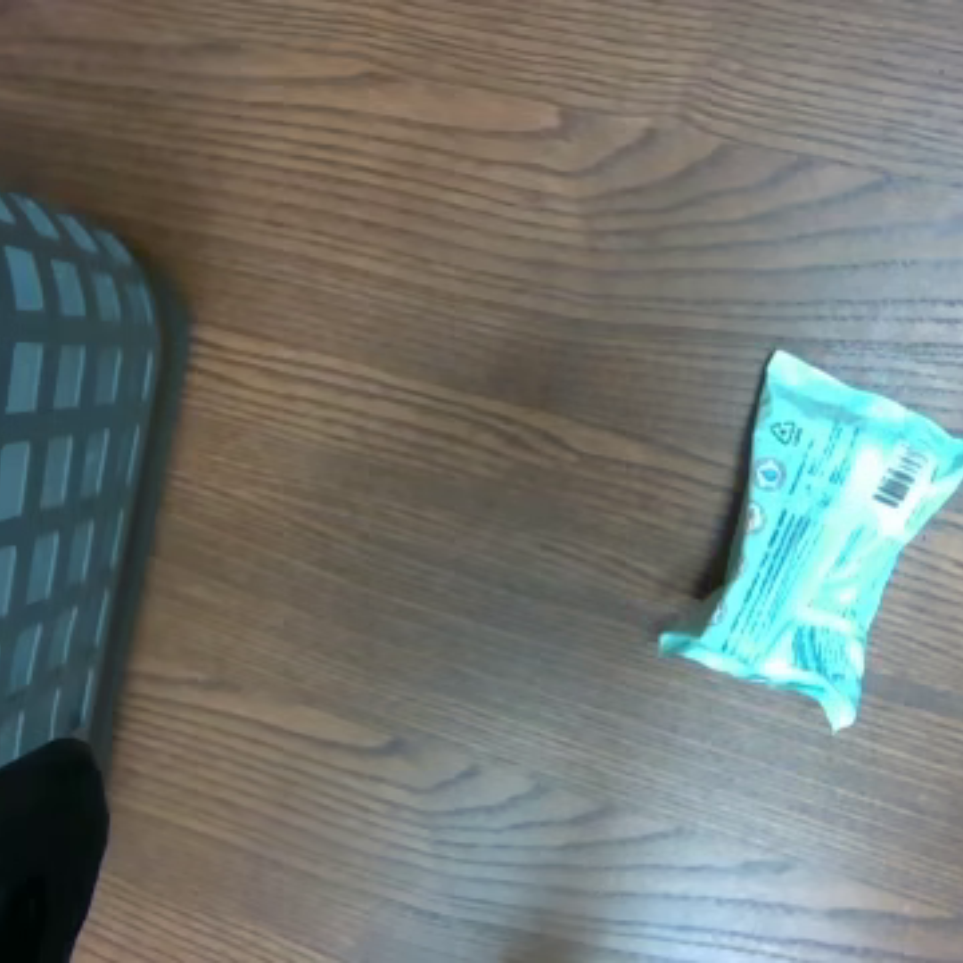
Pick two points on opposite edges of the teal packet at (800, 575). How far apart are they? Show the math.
Real size ~ 12.1 cm
Endpoints: (754, 679), (881, 396)
Size in the image = sqrt((881 - 754)**2 + (679 - 396)**2) = 310 px
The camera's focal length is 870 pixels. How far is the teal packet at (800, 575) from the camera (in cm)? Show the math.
Distance = focal length * real size / size in the image = 870 * 12.1 / 310 = 34.0 cm
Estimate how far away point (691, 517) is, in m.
0.364
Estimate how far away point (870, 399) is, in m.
0.341
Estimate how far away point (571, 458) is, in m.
0.371
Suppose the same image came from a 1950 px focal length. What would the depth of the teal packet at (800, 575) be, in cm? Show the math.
Distance = focal length * real size / size in the image = 1950 * 12.1 / 310 = 76.1 cm
